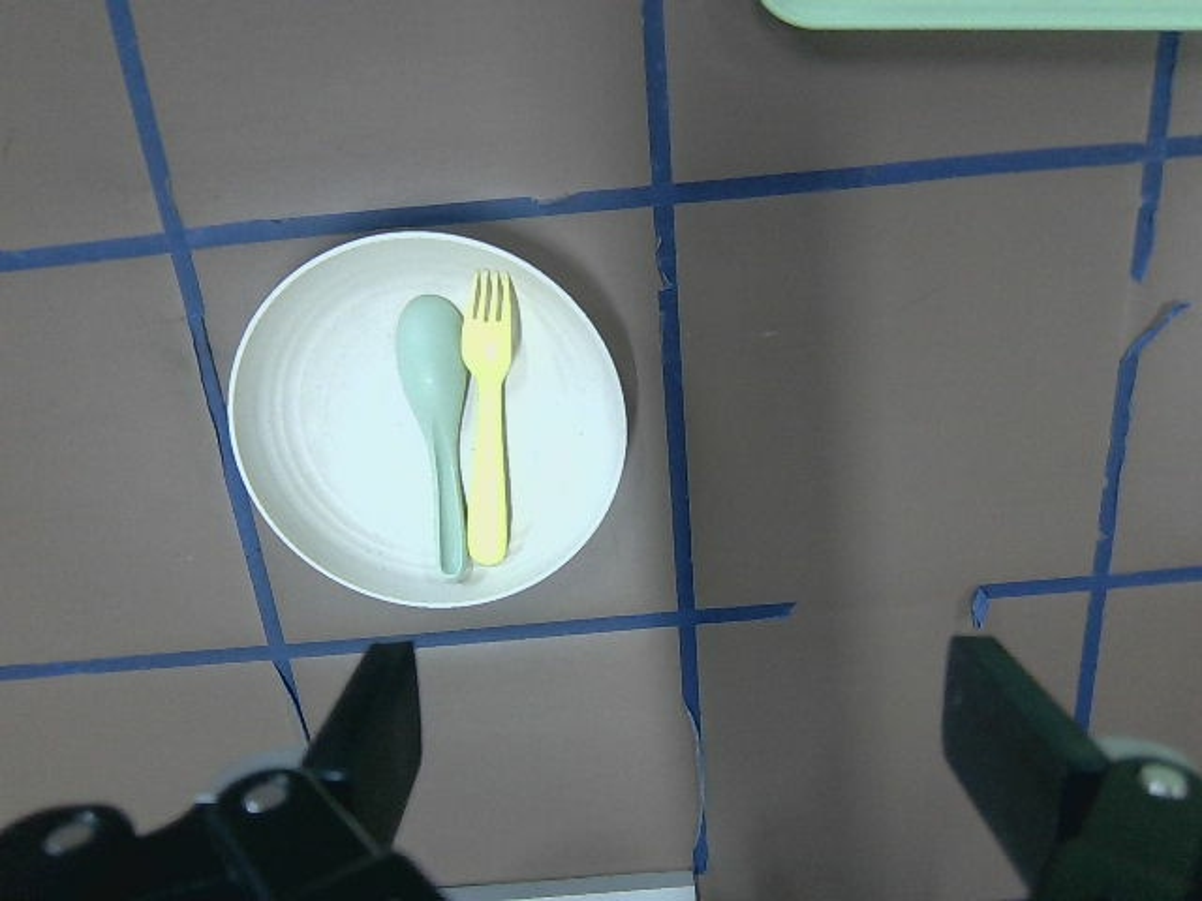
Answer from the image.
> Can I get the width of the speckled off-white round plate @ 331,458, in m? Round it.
0.20 m.
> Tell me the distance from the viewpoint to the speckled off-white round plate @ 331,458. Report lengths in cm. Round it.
47 cm.
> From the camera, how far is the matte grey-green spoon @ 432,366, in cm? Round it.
44 cm.
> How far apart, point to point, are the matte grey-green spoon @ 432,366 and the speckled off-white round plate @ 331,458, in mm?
82 mm.
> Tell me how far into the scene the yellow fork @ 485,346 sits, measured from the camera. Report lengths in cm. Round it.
43 cm.
